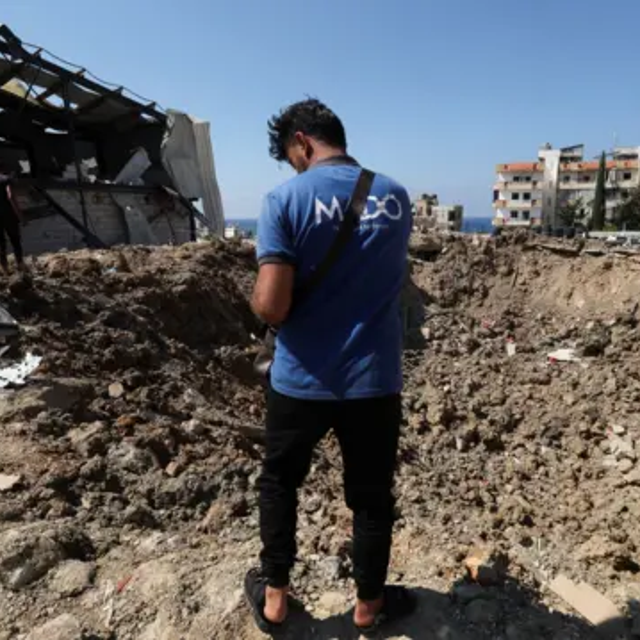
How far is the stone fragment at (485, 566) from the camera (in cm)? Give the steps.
Endpoints: (464, 564), (506, 564)
Real span: about 20.0 cm
Span in pixels = 506 - 464 = 42 px
Focal length: about 530 px
Distance = focal length * real span / span in pixels = 530 * 20.0 / 42 = 252.4 cm
